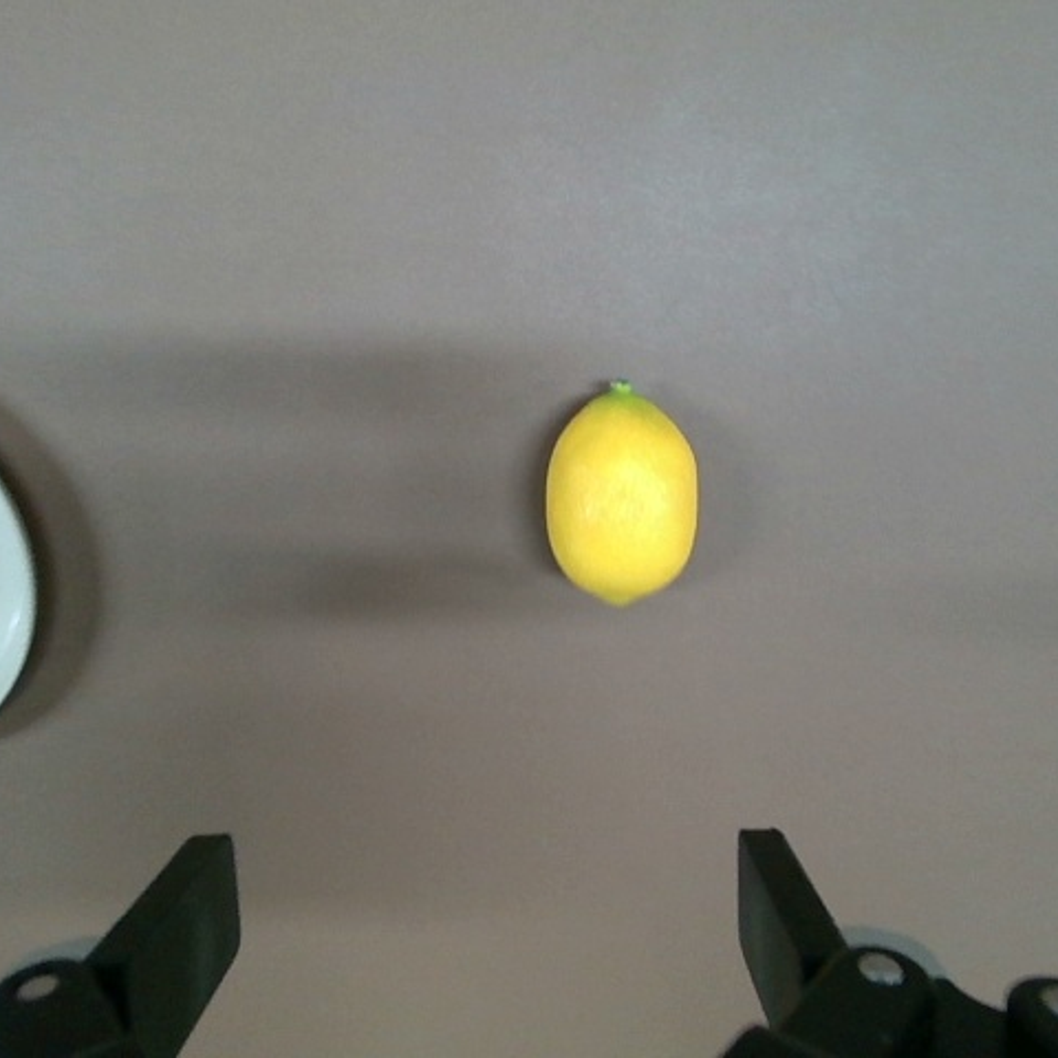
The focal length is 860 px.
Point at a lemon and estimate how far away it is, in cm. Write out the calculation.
Position in the image: (620, 483)
Edges: (622, 382), (622, 605)
Size in pixels = 605 - 382 = 223 px
Real size: about 9.3 cm
Depth = focal length * real size / size in pixels = 860 * 9.3 / 223 = 35.9 cm
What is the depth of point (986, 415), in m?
0.378
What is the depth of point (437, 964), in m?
0.461
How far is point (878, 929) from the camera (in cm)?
44.9
